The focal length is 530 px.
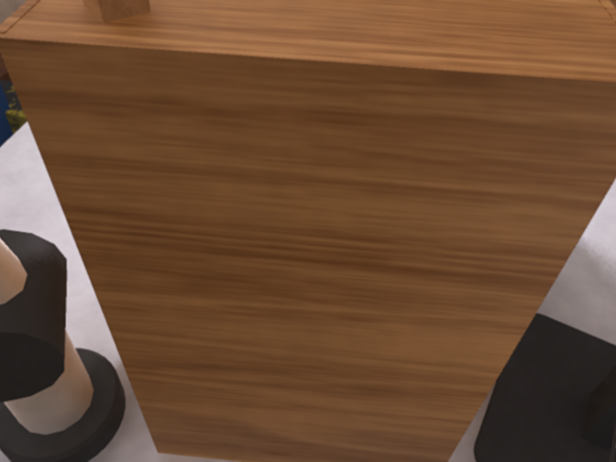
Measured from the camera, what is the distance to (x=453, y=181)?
250mm

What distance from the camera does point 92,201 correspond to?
27.7 cm

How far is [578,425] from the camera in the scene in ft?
1.792

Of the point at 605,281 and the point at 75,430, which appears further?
the point at 605,281

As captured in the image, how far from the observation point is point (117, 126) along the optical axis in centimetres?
24.2

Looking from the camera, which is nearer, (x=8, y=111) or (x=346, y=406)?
(x=346, y=406)

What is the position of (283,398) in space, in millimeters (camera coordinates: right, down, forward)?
(-19, 131, 415)

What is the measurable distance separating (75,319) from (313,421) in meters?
0.336

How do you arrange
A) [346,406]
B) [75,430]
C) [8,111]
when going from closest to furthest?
[346,406] → [75,430] → [8,111]

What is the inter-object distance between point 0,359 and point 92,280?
11.6cm

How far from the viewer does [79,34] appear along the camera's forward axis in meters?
0.219

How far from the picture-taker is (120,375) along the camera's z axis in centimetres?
57.2

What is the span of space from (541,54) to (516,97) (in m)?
0.024

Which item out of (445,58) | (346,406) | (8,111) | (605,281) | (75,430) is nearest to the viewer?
(445,58)

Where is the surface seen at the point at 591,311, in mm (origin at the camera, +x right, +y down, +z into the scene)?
(351, 99, 663)

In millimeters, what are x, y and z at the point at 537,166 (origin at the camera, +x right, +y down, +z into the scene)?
(103, -29, 240)

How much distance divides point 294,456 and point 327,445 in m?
0.043

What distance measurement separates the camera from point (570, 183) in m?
0.246

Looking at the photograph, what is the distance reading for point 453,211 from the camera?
0.263 metres

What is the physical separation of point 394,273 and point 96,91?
0.587 ft

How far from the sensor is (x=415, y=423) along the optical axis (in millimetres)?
427

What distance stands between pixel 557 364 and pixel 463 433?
0.736 ft
